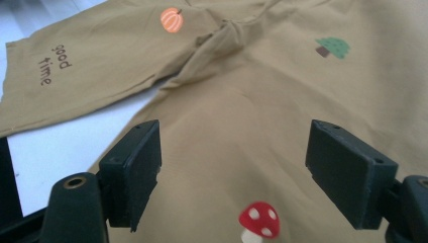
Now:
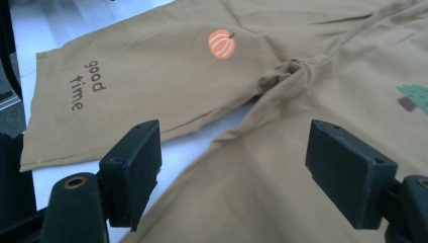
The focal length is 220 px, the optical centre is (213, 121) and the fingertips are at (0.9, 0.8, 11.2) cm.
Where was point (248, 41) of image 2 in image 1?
[193, 14]
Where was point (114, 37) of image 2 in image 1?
[78, 24]
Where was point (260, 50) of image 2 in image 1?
[204, 21]
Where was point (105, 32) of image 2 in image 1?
[69, 21]
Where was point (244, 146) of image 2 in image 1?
[189, 95]
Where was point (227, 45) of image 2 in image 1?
[176, 20]
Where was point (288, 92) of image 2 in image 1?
[219, 45]
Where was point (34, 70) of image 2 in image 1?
[5, 57]
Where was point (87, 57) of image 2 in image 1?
[53, 42]
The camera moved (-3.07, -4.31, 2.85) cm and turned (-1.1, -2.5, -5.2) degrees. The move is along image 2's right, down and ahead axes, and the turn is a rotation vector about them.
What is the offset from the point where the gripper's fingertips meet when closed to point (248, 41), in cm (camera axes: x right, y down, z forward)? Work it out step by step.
Same point in image 1: (193, 14)
Lens distortion: small
With the camera's turn undone = (193, 14) rotated by (1.1, 2.5, 5.2) degrees = (213, 8)
Parallax in x = 213 − 248 = -35 px
Pixels from centre = 213 − 213 = 0 px
Depth = (focal length × move right − pixels from centre × move ahead) ÷ parallax = (220 × (-3.07) − 0 × 2.85) ÷ (-35) = (-675.4 − 0) ÷ (-35) = -675.4 ÷ (-35) = 19.3 cm
Right of the camera ≈ 3.2 cm
Down from the camera ≈ -7.1 cm
From the fingertips = (right, down, depth) − fingertips = (3.2, -7.1, 19.3) − (0.9, 0.8, 11.2) = (2.3, -7.9, 8.1) cm
Between the fingers? no
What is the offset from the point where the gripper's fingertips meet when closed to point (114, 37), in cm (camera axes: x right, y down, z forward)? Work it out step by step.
Same point in image 1: (78, 24)
Lens distortion: small
With the camera's turn undone = (78, 24) rotated by (1.1, 2.5, 5.2) degrees = (99, 10)
Parallax in y = 10 − 37 = -27 px
Pixels from centre = 10 − 121 = -111 px
Depth = (focal length × move down − pixels from centre × move ahead) ÷ parallax = (220 × (-4.31) − (-111) × 2.85) ÷ (-27) = (-948.2 − (-316.35)) ÷ (-27) = -631.85 ÷ (-27) = 23.4 cm
Right of the camera = (x − centre x) × depth ÷ focal length = (114 − 213) × 23.4 ÷ 220 = -10.5 cm
Down from the camera = (y − centre y) × depth ÷ focal length = (37 − 121) × 23.4 ÷ 220 = -8.9 cm
From the fingertips = (right, down, depth) − fingertips = (-10.5, -8.9, 23.4) − (0.9, 0.8, 11.2) = (-11.4, -9.7, 12.2) cm
Between the fingers? no
